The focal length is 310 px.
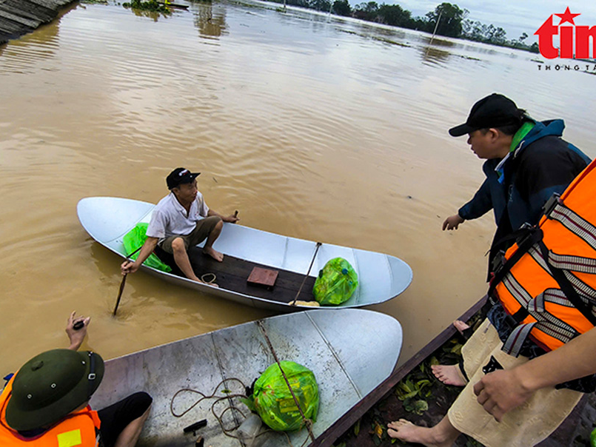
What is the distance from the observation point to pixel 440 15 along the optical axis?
218 ft

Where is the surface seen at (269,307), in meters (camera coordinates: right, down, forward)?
(-0.32, 1.02, 3.85)

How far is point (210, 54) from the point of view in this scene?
52.9 ft

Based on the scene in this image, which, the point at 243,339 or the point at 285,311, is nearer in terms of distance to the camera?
the point at 243,339

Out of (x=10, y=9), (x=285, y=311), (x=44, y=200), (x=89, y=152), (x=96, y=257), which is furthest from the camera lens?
(x=10, y=9)

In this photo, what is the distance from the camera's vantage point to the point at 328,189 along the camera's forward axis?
6948mm

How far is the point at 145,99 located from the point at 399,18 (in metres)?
88.1

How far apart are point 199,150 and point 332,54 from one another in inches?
708

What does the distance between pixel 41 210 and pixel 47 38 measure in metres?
14.1

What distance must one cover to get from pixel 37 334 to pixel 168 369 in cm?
184

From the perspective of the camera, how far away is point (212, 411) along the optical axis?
111 inches

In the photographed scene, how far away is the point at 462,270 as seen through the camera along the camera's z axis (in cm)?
521

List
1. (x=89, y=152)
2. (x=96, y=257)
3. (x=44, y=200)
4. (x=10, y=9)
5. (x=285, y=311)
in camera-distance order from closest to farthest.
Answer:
(x=285, y=311)
(x=96, y=257)
(x=44, y=200)
(x=89, y=152)
(x=10, y=9)

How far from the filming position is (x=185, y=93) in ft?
35.0

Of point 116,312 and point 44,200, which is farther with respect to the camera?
point 44,200

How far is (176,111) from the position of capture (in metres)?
9.37

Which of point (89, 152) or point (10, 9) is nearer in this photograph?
point (89, 152)

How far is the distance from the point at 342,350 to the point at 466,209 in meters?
1.91

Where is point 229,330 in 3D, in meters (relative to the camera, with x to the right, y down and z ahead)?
(-0.66, 1.06, 3.17)

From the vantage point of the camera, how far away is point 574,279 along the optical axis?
1104mm

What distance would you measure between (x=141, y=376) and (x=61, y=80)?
1107cm

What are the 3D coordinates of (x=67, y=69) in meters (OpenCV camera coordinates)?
(-7.65, -5.17, 11.23)

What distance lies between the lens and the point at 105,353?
364 centimetres
